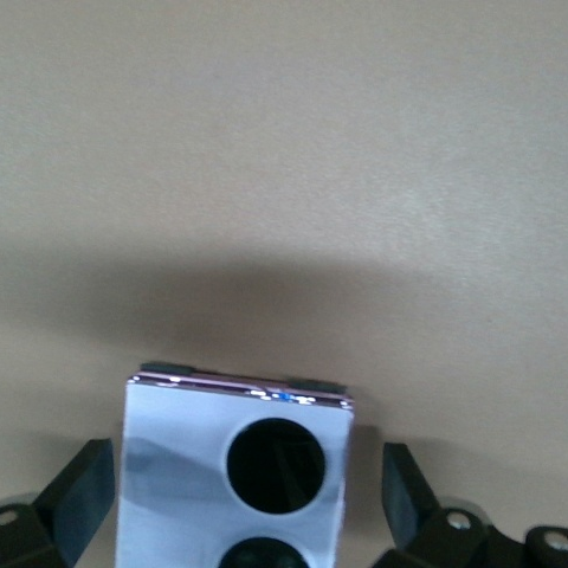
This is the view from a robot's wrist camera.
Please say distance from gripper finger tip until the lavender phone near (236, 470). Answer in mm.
Around 17 mm to the lavender phone near (236, 470).
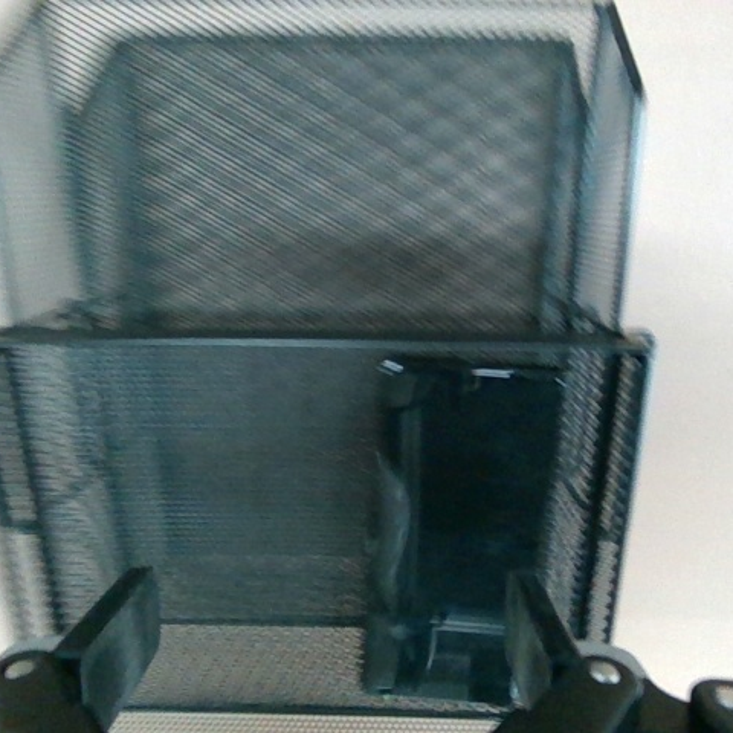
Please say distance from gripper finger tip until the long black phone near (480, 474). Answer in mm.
Around 90 mm to the long black phone near (480, 474).
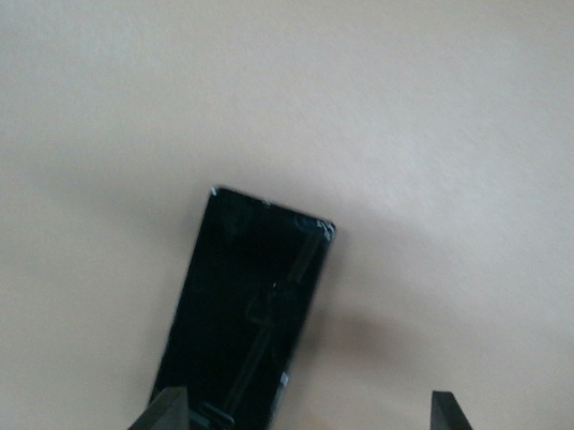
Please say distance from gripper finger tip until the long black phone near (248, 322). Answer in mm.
Around 73 mm to the long black phone near (248, 322).
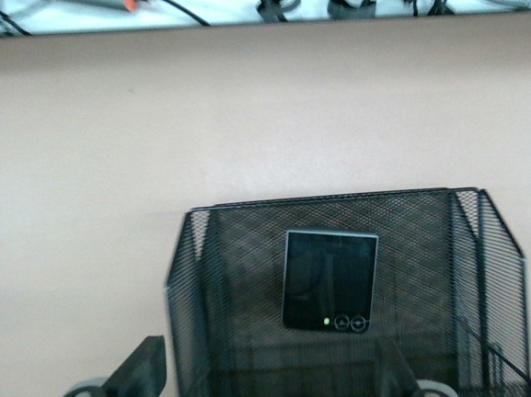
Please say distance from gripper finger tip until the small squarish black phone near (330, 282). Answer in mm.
Around 129 mm to the small squarish black phone near (330, 282).
